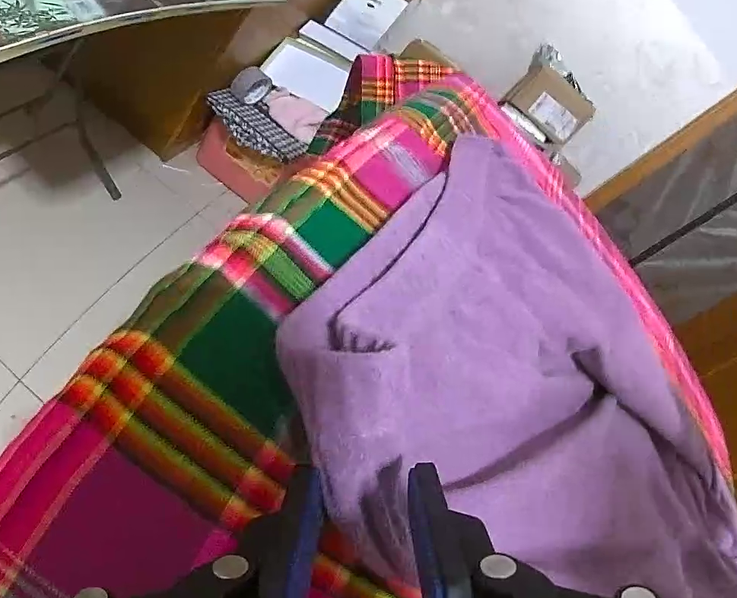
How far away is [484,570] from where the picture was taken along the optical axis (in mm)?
70

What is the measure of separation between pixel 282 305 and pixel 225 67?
3.295 ft

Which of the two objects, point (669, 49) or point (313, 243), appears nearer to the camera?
point (313, 243)

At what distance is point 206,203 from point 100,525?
1129 millimetres

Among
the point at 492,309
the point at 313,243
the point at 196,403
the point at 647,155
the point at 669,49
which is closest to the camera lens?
the point at 196,403

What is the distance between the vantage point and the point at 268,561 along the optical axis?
73 millimetres

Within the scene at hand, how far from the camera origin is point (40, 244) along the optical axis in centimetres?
78.5

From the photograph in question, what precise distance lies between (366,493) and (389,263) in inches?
4.05

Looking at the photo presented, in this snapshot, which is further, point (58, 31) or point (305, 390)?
point (58, 31)

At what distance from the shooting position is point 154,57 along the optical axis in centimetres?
91.1

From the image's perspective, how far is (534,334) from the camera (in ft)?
0.747

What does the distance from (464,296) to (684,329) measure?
78.65 inches

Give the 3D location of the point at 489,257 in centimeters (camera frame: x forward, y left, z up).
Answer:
(24.2, -6.4, 2.2)

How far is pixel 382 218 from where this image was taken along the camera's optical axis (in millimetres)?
233

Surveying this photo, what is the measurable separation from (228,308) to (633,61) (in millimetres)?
1401

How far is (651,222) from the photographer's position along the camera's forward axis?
5.144 feet

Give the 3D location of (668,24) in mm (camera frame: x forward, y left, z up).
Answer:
(951, -833, 808)

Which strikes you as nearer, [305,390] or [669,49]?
[305,390]

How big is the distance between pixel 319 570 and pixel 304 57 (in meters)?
1.246

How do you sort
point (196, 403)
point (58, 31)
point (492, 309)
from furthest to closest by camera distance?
point (58, 31)
point (492, 309)
point (196, 403)

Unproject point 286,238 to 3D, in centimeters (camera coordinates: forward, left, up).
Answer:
(17.9, 3.2, 2.4)

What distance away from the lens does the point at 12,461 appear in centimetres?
8.5

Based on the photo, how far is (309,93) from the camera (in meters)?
1.118
